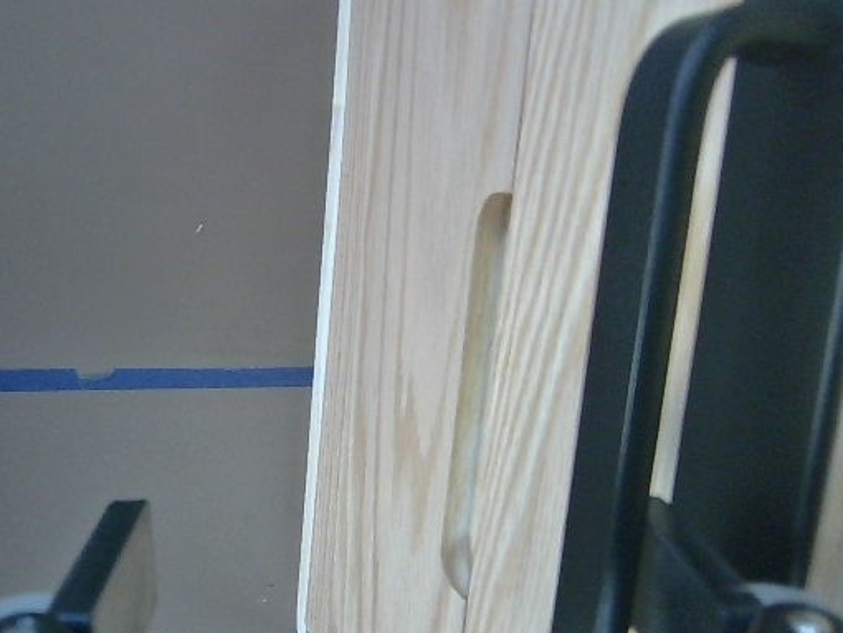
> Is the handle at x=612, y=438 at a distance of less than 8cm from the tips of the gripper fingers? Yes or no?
yes
